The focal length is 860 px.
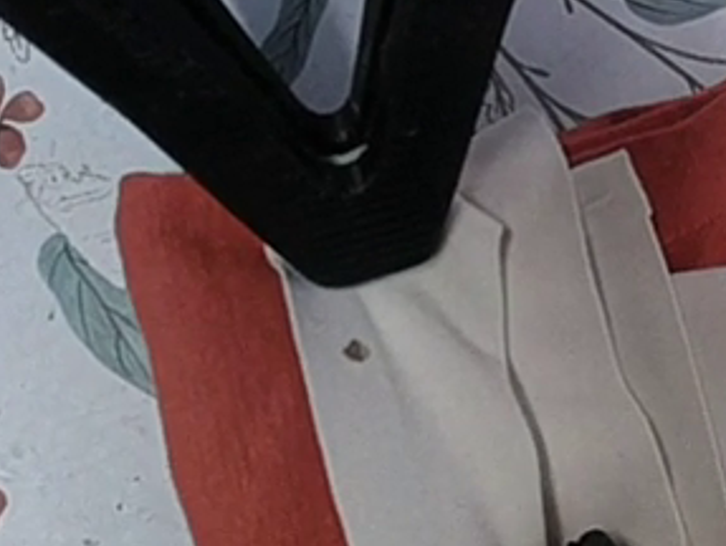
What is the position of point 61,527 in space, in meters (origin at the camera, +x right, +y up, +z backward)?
(-0.038, -0.034, -0.104)

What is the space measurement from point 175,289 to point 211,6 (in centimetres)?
3.3

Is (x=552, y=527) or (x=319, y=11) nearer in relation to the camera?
(x=552, y=527)

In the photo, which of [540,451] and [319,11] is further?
[319,11]

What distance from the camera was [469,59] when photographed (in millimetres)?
80

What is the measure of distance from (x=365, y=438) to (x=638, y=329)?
1.42 inches

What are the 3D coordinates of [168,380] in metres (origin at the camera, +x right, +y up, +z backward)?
(-0.022, -0.012, -0.095)

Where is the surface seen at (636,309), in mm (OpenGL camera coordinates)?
(33, -5, -102)

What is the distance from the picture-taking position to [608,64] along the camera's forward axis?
132 mm

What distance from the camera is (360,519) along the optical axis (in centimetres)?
9.0

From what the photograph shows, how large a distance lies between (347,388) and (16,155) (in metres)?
0.061

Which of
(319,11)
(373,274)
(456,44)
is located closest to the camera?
(456,44)

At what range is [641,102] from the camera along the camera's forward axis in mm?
131

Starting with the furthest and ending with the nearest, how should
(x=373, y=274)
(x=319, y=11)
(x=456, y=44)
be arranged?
1. (x=319, y=11)
2. (x=373, y=274)
3. (x=456, y=44)

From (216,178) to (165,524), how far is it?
0.048 metres

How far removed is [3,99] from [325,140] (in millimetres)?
58

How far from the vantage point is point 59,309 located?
11.2cm

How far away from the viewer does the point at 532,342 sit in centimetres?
10.0

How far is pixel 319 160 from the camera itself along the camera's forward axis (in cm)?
8.9

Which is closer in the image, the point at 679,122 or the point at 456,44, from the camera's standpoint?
the point at 456,44

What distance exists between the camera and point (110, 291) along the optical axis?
0.373 ft

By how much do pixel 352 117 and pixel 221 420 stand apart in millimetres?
37

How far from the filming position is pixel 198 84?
75 millimetres
